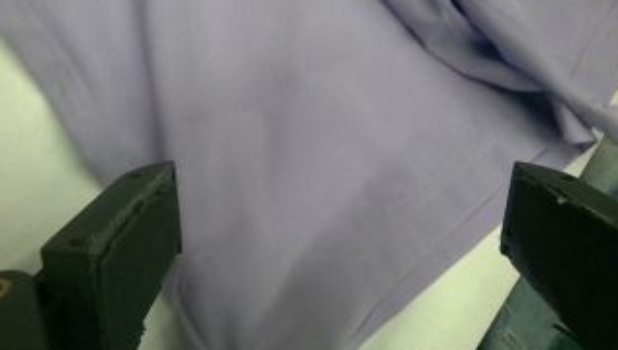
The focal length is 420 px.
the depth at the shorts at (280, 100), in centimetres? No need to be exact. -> 17 cm
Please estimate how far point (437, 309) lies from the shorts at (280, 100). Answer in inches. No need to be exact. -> 4 in
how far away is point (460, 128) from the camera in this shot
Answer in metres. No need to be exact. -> 0.18 m
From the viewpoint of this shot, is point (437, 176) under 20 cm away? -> yep
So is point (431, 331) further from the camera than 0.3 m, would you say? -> nope
